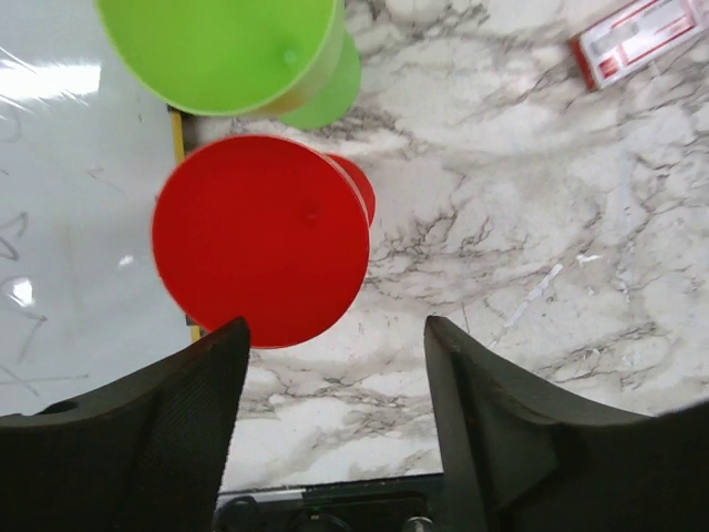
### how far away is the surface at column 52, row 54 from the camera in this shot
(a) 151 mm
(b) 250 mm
(b) 250 mm

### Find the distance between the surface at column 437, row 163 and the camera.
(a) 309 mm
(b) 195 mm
(a) 309 mm

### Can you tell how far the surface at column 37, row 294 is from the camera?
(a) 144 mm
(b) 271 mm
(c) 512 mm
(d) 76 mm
(b) 271 mm

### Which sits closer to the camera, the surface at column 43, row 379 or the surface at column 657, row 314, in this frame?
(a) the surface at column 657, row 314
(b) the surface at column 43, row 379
(b) the surface at column 43, row 379

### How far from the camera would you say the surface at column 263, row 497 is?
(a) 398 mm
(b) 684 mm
(a) 398 mm

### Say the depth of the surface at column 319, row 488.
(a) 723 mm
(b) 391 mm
(b) 391 mm

